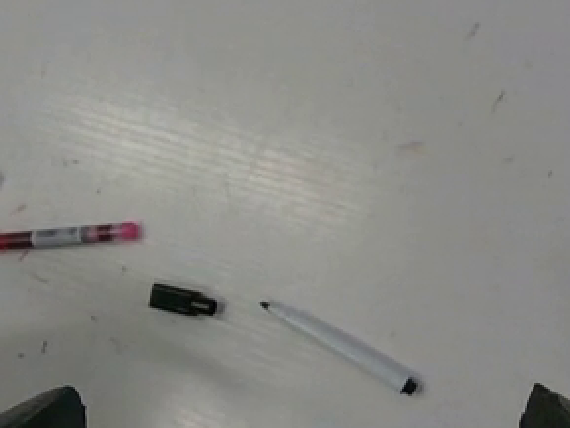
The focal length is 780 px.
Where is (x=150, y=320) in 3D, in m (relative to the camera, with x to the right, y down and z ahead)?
(-0.071, 0.057, 0.410)

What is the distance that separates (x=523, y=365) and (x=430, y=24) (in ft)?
0.562

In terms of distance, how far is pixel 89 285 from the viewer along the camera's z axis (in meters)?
0.423

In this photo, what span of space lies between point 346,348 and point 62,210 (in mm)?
176

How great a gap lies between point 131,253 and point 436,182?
165mm

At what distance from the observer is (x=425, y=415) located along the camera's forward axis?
1.184 feet

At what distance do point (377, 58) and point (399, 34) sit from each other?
1.5 cm

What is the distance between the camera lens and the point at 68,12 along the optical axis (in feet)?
1.479

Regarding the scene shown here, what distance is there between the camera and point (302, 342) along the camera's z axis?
0.384 m

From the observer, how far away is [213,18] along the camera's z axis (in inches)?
16.69

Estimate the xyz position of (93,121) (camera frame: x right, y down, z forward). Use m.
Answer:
(-0.103, -0.049, 0.436)

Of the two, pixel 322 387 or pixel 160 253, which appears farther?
pixel 160 253

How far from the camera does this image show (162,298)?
39.9 cm

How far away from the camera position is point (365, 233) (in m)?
0.383

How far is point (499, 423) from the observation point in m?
0.351

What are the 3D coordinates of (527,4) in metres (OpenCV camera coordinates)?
(0.116, -0.099, 0.377)

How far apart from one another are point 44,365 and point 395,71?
24.3 centimetres

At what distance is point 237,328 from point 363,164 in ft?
0.341

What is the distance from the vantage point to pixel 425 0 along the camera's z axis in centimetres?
39.2

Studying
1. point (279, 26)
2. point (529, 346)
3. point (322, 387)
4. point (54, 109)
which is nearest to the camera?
point (529, 346)

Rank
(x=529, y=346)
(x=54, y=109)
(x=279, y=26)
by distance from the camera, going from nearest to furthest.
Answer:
1. (x=529, y=346)
2. (x=279, y=26)
3. (x=54, y=109)

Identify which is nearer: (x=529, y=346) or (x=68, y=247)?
(x=529, y=346)

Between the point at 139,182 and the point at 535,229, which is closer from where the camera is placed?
the point at 535,229
